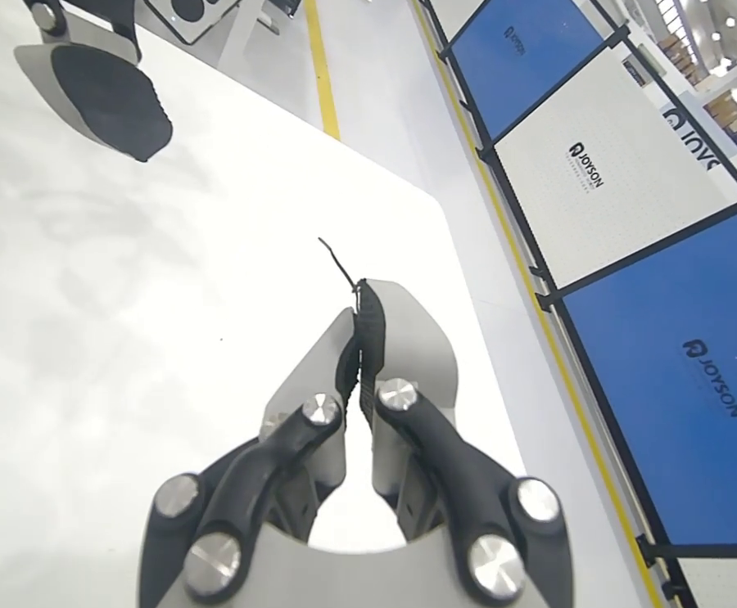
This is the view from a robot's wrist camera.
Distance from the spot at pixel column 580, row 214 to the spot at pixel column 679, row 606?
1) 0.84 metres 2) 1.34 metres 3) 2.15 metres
3) 2.15 metres
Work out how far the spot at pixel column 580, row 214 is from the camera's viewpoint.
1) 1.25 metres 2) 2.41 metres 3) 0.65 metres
2) 2.41 metres
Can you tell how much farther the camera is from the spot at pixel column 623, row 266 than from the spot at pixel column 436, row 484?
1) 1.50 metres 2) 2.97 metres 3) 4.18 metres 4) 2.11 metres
4) 2.11 metres
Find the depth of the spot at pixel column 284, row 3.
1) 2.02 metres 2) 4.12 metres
1) 2.02 metres
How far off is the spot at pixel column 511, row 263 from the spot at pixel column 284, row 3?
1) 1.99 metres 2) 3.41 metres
1) 1.99 metres
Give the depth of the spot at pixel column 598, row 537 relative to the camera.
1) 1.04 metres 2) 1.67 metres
2) 1.67 metres
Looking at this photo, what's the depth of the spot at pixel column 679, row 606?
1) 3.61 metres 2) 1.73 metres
2) 1.73 metres
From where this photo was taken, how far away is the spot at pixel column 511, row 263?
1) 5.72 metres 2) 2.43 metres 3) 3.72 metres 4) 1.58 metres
2) 2.43 metres
